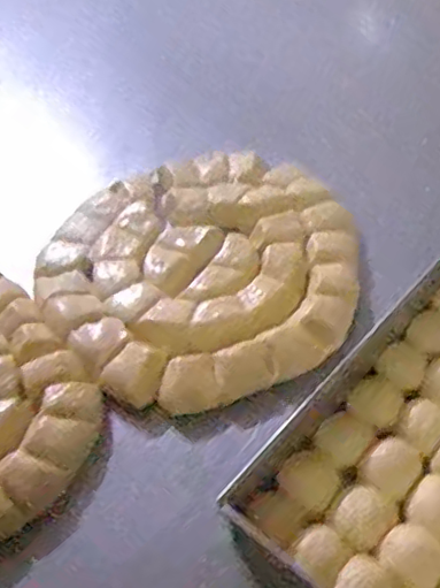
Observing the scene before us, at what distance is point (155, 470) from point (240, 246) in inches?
9.18

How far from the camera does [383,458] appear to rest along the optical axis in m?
0.49

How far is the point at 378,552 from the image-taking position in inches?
17.48

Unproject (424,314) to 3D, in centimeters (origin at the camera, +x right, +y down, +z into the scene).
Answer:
(17.2, 1.7, 56.5)

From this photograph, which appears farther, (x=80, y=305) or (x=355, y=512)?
(x=80, y=305)

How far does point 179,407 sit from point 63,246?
23.6cm

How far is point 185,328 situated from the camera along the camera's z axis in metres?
0.59

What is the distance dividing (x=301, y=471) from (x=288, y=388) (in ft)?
0.31

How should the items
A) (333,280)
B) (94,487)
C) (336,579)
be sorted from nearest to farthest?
(336,579) < (94,487) < (333,280)

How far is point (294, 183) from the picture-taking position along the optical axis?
712 mm

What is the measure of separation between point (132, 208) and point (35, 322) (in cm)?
16.6

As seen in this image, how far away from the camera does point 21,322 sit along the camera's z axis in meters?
0.61

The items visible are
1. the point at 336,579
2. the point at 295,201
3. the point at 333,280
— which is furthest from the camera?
the point at 295,201

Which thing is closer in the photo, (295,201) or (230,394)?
(230,394)

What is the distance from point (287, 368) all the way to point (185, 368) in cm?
8.6

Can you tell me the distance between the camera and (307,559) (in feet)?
1.43

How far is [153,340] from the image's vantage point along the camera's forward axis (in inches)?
23.15

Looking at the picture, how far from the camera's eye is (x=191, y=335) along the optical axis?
59.1 centimetres

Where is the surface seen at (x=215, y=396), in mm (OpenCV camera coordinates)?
(-3, 83, 557)

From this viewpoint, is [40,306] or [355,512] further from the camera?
[40,306]

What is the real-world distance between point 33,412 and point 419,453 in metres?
0.30

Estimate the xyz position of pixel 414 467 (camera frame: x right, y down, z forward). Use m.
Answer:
(0.141, 0.126, 0.485)

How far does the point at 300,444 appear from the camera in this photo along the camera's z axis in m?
0.50
